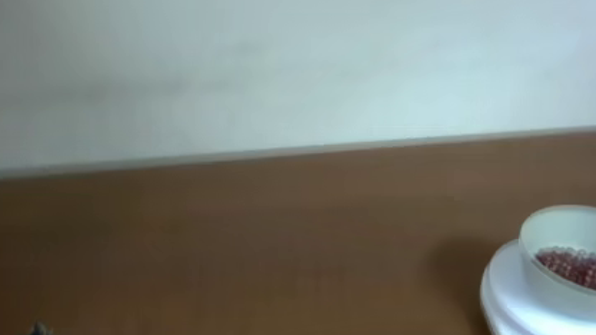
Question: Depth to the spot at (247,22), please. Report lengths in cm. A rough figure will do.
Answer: approximately 67 centimeters

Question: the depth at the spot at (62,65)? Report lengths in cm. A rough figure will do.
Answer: approximately 68 centimeters

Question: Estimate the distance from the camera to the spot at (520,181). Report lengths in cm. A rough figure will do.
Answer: approximately 66 centimeters

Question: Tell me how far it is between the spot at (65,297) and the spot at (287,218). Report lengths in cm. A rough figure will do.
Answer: approximately 28 centimeters

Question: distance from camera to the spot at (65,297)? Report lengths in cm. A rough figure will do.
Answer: approximately 51 centimeters

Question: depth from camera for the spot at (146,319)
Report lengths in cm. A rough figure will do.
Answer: approximately 48 centimeters

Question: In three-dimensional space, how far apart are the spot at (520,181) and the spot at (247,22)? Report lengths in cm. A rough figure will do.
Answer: approximately 45 centimeters

